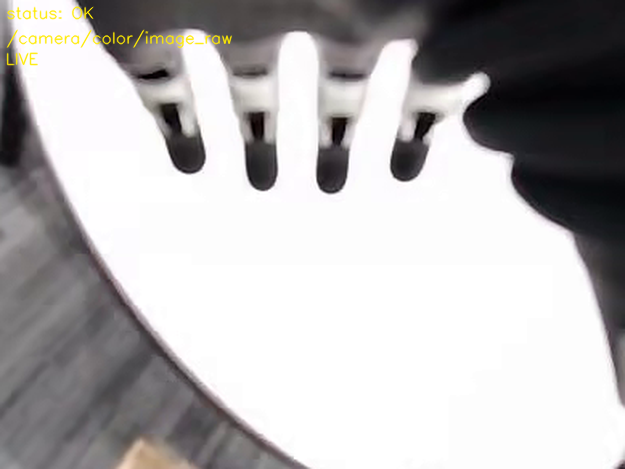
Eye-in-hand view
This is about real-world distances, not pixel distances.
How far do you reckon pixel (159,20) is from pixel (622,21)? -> 9.1cm.
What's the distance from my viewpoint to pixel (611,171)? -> 7.5cm.
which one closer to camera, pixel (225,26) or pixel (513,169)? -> Pixel (513,169).
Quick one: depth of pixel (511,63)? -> 6.7cm.
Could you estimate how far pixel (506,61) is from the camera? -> 6.8cm.
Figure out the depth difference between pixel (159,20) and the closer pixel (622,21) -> 5.6cm.
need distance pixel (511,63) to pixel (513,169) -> 2.3cm.
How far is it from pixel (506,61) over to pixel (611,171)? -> 2.4cm.
